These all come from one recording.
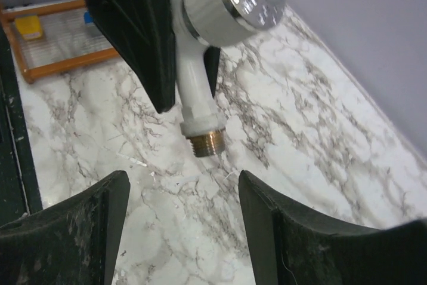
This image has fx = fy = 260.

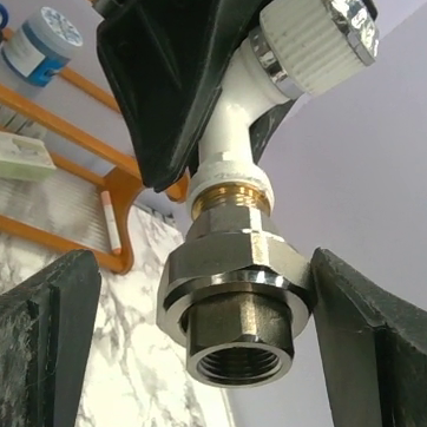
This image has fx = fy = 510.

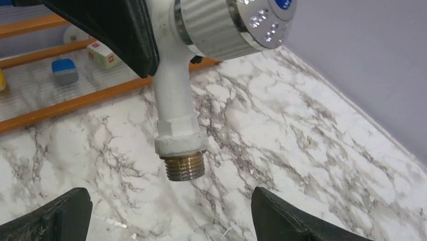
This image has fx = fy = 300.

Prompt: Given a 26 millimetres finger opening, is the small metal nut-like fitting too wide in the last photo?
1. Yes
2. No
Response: 2

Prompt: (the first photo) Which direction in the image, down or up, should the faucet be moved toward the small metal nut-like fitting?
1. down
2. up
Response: 1

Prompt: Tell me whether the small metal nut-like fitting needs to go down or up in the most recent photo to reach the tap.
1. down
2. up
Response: 2

